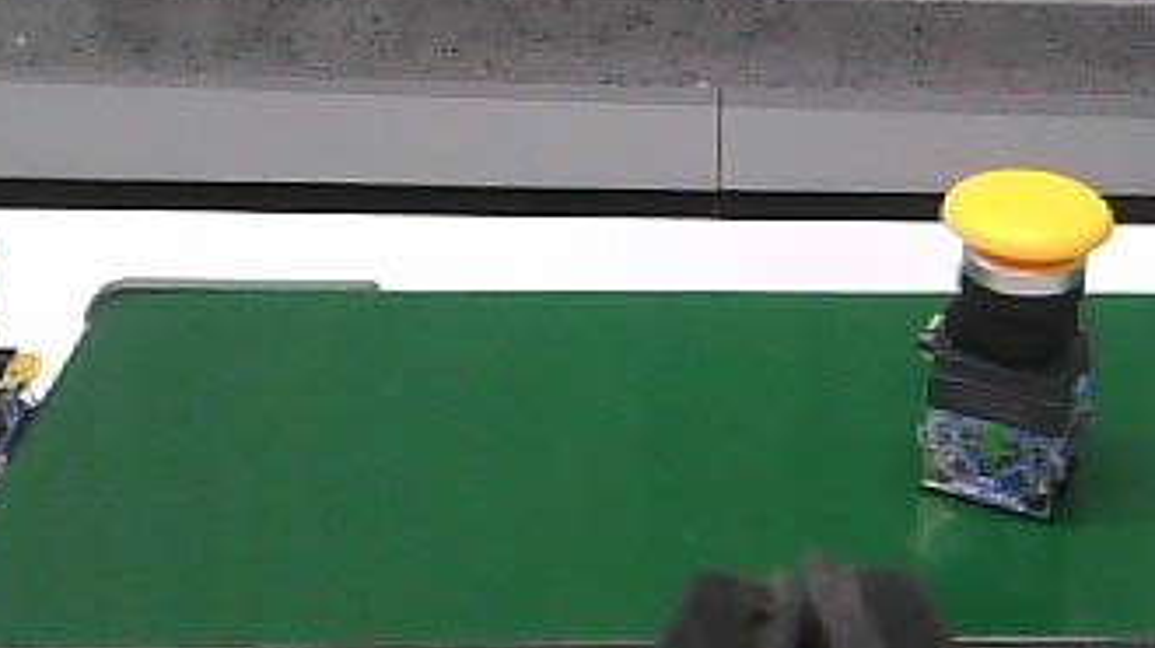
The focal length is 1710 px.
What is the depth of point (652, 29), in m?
0.64
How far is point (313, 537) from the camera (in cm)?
38.7
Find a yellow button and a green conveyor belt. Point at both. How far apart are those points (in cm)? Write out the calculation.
Yellow button: pixel (1030, 218), depth ~ 37.7 cm
Green conveyor belt: pixel (330, 471), depth ~ 41.0 cm
Difference across the image ~ 17.3 cm
Depth difference = 41.0 - 37.7 = 3.3 cm
Total distance = sqrt(difference across the image**2 + depth difference**2) = sqrt(17.3**2 + 3.3**2) = 17.6 cm
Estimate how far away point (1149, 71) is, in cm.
65.0
